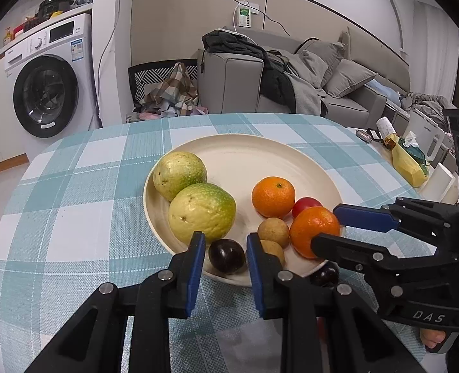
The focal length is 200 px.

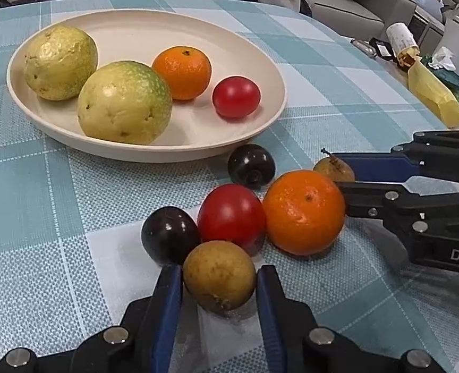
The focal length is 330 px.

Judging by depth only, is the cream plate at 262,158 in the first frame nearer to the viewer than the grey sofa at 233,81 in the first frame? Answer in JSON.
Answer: {"estimate": true}
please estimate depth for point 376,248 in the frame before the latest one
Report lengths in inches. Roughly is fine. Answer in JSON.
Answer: {"estimate_in": 4}
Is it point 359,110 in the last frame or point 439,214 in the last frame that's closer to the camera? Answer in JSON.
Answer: {"estimate": "point 439,214 in the last frame"}
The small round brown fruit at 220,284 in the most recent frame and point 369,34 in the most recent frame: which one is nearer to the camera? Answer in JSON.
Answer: {"estimate": "small round brown fruit at 220,284 in the most recent frame"}
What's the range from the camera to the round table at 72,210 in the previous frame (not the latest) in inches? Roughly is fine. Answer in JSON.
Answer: {"estimate_in": 7}
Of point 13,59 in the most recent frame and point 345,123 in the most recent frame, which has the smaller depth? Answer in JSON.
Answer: {"estimate": "point 13,59 in the most recent frame"}
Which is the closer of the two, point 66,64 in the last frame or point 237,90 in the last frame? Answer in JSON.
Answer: {"estimate": "point 66,64 in the last frame"}
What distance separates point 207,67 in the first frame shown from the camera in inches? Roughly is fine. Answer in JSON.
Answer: {"estimate_in": 38}
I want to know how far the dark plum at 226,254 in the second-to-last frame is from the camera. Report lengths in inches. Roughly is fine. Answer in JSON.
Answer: {"estimate_in": 5}
